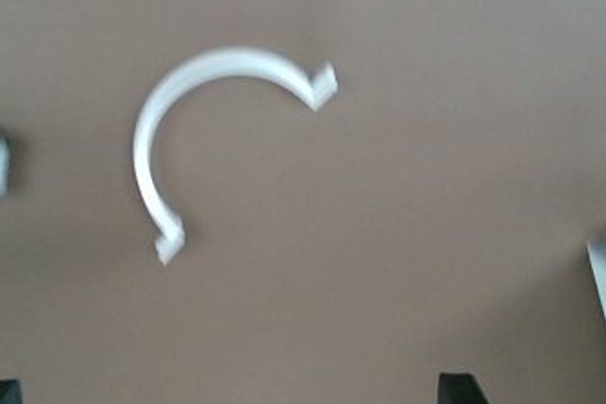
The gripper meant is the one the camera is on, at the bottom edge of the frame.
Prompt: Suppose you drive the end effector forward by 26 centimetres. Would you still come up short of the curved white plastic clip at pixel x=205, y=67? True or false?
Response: true

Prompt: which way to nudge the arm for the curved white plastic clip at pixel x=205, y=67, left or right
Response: left

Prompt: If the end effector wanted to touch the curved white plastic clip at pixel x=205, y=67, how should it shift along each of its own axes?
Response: left by 4.7 centimetres / up by 7.3 centimetres / forward by 39.8 centimetres

